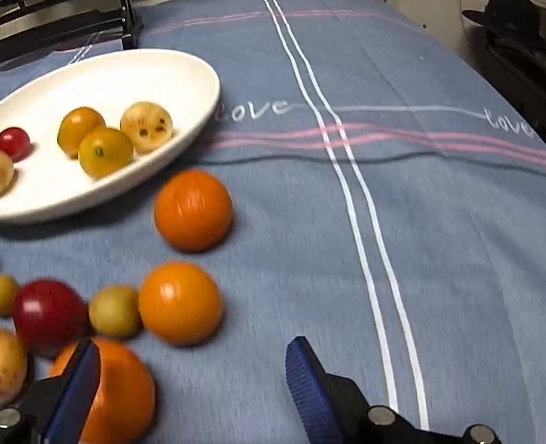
The large orange at (x=121, y=399) appears at a camera distance of 11.3 centimetres.
In camera coordinates, the white oval plate at (x=140, y=81) has a depth of 33.7 centimetres.
From the look of it, the blue striped tablecloth at (x=439, y=249) is 20.1 centimetres from the camera.
Of the surface at (x=418, y=420) and the surface at (x=386, y=169), the camera is farther from the surface at (x=386, y=169).
From the viewpoint of this photo, the surface at (x=243, y=382) is 15.0 centimetres away.
As for the surface at (x=241, y=351) and the surface at (x=49, y=178), the farther away is the surface at (x=49, y=178).
For the surface at (x=149, y=402) versus the surface at (x=429, y=264), closer to the camera is the surface at (x=149, y=402).
